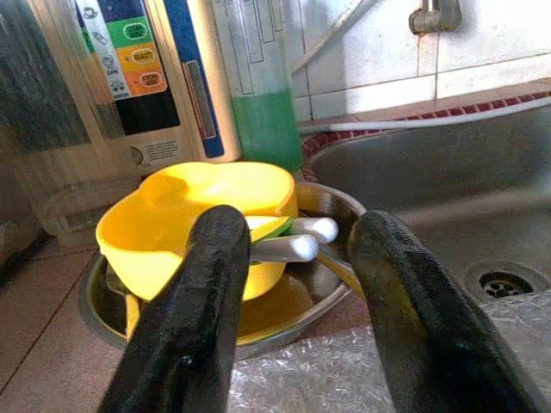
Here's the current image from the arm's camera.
(1) For this image, determine the depth of the spot at x=133, y=118. Measure in cm. Number only.
Solution: 30.3
(2) Which of the two, the spot at x=443, y=182 or the spot at x=6, y=366, is further from the camera?
Solution: spot at x=443, y=182
(3) Give me the range from the camera to the spot at x=454, y=175. Measure in cm. Number only.
Solution: 47.0
(4) What is the true 3D distance from the spot at x=6, y=366 to the spot at x=497, y=184? Measure in cm. Number only.
Solution: 55.6
